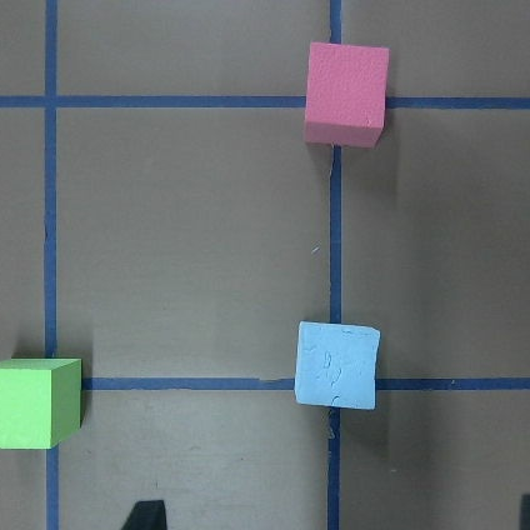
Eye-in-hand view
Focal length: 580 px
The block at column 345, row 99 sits 429 mm from the camera.
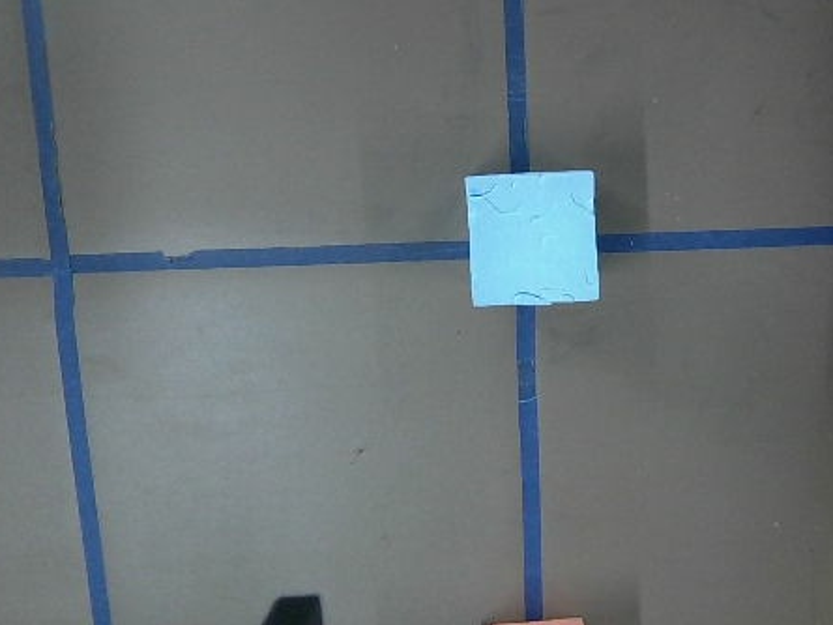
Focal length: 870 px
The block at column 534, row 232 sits 401 mm from the camera.
